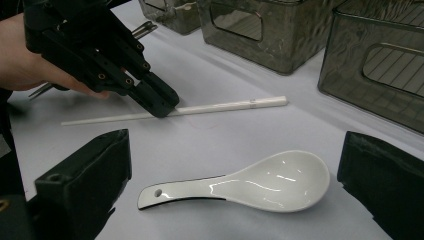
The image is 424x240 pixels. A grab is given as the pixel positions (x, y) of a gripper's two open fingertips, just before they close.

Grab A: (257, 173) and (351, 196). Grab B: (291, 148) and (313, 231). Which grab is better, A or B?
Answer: B

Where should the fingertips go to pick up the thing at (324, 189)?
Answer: [[221, 166], [230, 229]]

